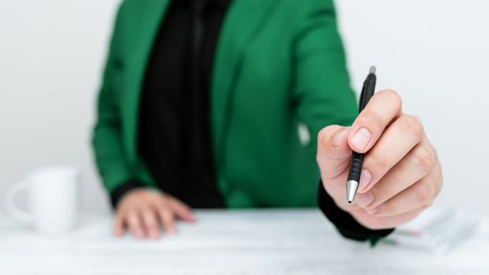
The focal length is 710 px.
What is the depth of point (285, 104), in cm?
131.6
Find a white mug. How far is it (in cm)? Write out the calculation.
Position in the image: (48, 199)
Edge pixels: (10, 214), (79, 185)
Apparent size = sqrt((79 - 10)^2 + (214 - 185)^2) = 75 px
True size ≈ 12.0 cm
Depth = focal length * true size / apparent size = 710 * 12.0 / 75 = 113.6 cm
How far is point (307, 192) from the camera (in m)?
1.427
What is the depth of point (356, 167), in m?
0.726
